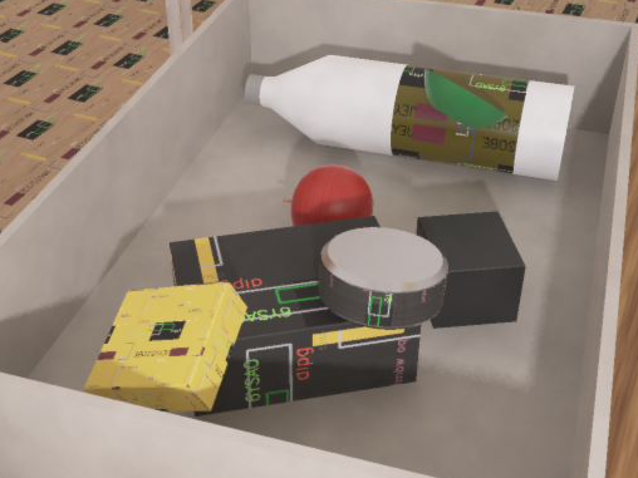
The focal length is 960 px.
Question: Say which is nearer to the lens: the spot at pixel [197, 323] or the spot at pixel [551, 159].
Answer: The spot at pixel [197, 323]

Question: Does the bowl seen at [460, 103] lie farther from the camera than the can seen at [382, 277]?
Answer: Yes

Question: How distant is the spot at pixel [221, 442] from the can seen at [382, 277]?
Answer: 16.7 cm

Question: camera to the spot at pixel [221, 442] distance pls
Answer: 50.2 cm

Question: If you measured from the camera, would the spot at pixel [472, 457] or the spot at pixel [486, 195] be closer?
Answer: The spot at pixel [472, 457]

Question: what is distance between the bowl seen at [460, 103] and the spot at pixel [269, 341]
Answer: 28.6 cm

